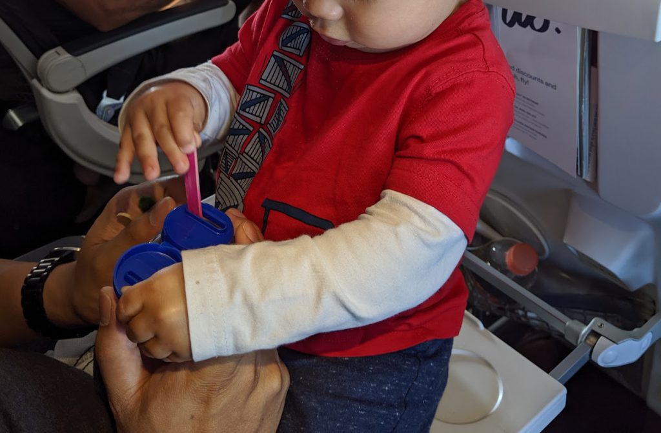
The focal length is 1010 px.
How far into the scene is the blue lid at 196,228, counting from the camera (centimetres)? 60.0 cm.
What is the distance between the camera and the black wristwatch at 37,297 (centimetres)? About 74.0 cm from the camera.
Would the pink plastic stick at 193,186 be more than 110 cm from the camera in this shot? No.
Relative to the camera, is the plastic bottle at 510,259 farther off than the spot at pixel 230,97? Yes.
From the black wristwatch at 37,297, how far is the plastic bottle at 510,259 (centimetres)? 42.3 cm
